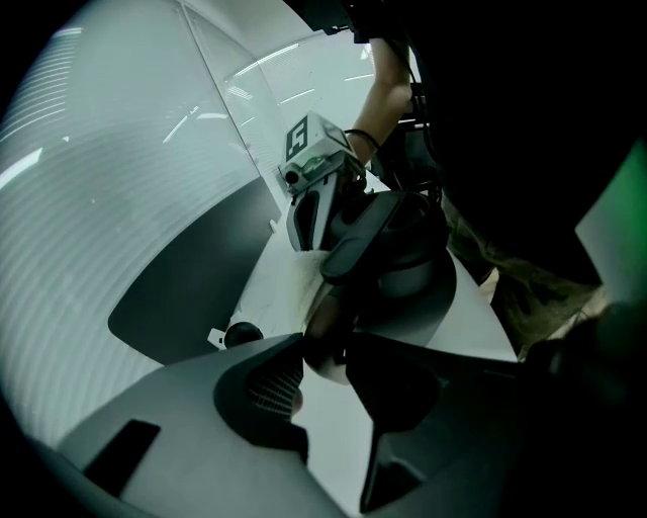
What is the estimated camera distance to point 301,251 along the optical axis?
166 mm

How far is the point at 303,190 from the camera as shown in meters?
0.20

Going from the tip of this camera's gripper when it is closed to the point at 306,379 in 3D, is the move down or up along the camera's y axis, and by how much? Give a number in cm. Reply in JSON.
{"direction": "down", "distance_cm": 16.0}

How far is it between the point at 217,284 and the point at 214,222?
18.3cm

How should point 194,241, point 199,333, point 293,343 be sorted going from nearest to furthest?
1. point 293,343
2. point 199,333
3. point 194,241

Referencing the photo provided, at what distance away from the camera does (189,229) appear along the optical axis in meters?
0.30

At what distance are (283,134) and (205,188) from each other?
135.1cm

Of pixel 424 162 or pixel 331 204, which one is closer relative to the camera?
pixel 331 204

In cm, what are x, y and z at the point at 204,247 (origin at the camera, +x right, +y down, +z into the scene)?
(-31.1, -2.8, 33.7)

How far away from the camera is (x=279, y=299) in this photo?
0.39m

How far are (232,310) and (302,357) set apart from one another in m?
0.39

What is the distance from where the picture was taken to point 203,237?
0.34 metres

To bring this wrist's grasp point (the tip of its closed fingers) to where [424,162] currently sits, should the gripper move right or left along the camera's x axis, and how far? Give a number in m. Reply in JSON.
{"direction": "right", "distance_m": 1.119}

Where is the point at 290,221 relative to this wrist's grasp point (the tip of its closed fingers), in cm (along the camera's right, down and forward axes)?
(-5.5, -10.5, 9.6)

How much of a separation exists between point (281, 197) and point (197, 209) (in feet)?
2.07

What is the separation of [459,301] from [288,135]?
406 millimetres

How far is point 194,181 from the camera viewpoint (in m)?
0.35

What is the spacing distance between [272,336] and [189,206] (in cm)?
41.6

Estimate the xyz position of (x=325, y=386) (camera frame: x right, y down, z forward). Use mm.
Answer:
(1, 214, 207)

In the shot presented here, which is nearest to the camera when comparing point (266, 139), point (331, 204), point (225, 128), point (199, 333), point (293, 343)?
point (293, 343)

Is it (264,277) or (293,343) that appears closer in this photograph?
(293,343)

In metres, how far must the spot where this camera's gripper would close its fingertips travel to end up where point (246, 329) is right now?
0.19

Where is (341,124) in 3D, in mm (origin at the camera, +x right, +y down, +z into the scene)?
(190, -1489, 1378)

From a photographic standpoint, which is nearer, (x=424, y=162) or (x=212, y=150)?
(x=212, y=150)

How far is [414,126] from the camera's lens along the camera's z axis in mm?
506

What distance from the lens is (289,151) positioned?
0.607 feet

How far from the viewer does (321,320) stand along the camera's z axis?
9.0 cm
